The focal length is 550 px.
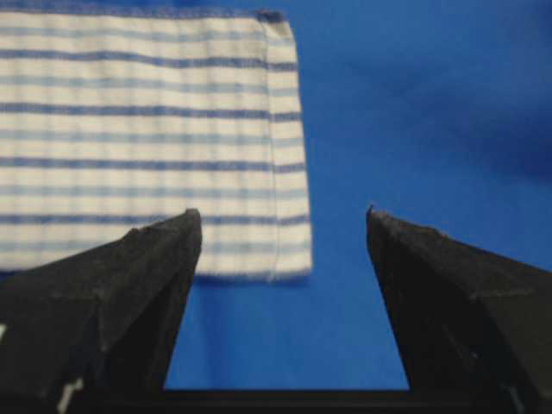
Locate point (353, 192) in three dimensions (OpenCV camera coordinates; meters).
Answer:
(0.046, -0.006, 0.281)

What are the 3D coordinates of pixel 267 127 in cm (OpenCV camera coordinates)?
(0.2, -3.9, 27.6)

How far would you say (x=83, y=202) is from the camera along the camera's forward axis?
25.5 cm

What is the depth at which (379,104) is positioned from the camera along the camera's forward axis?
29.3 centimetres

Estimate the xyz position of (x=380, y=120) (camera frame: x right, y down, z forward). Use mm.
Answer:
(62, -45, 291)

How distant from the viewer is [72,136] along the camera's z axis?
26.1 cm

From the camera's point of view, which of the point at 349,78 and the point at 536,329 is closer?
the point at 536,329

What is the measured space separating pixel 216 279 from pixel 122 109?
94mm

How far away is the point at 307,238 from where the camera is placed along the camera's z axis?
26.8cm

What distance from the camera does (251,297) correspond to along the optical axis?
0.262 metres

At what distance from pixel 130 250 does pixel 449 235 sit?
212mm

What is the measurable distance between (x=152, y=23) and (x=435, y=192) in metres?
0.170

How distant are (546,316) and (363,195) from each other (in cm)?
20.2

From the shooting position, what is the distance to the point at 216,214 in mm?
261

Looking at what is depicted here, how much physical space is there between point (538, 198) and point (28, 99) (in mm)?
267

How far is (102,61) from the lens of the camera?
26.9cm

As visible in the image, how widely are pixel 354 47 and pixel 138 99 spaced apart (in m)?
0.120

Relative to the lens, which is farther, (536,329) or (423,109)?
(423,109)

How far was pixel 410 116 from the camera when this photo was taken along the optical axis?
0.964 feet

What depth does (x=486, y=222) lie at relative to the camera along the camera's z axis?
287 mm
